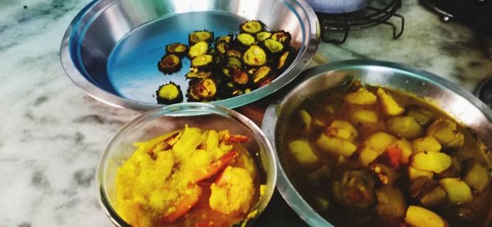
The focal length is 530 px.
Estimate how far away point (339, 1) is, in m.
0.59
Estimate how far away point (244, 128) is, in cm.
46.0
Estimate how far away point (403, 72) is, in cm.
53.4
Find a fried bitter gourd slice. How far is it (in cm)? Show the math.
Position in the image: (202, 89)
Endpoints: (187, 93), (216, 86)
Size in the image = √((216 − 187)² + (93 − 86)²) = 30 px
True size ≈ 3.0 cm
Depth = focal length × true size / size in the image = 530 × 3.0 / 30 = 53.0 cm
